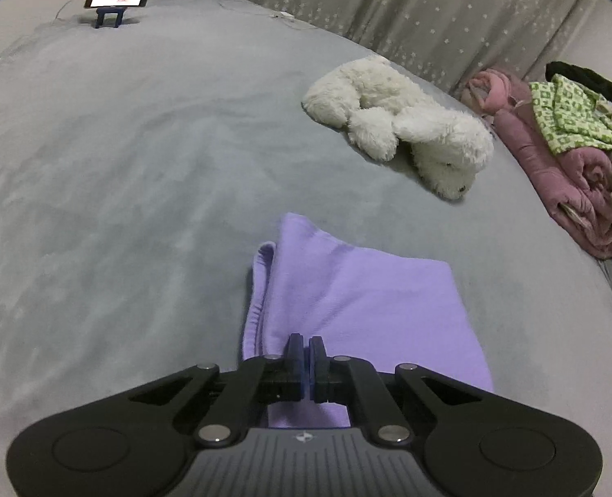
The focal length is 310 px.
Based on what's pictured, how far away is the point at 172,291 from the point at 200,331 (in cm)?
3.0

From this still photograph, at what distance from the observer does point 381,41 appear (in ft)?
5.809

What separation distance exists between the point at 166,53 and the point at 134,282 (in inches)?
16.93

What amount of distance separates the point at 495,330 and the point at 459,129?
0.249 m

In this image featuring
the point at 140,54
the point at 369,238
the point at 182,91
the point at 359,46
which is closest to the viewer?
the point at 369,238

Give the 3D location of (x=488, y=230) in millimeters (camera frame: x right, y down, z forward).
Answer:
(276, -32, 403)

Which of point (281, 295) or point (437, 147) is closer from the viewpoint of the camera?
point (281, 295)

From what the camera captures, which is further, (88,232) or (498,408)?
(88,232)

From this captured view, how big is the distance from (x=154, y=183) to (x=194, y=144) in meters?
0.064

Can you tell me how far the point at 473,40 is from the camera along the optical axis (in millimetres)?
1581

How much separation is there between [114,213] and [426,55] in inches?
93.26

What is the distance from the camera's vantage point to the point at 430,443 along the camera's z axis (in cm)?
5.2

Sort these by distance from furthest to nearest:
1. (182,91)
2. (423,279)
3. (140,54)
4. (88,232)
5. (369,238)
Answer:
1. (140,54)
2. (182,91)
3. (369,238)
4. (423,279)
5. (88,232)

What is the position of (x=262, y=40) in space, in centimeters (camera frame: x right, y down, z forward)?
(-10.0, -49.4, 59.3)

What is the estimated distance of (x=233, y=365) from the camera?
0.499 ft

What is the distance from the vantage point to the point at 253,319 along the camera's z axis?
166 mm

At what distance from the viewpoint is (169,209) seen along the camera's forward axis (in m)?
0.200

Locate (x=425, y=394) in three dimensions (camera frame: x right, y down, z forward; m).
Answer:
(0.033, 0.040, 0.073)

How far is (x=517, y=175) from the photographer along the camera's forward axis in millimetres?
768

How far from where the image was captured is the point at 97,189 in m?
0.187

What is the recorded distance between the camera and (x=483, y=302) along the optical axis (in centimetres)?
28.7

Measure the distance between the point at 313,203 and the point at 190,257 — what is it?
0.124 metres

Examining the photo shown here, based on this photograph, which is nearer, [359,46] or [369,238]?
[369,238]
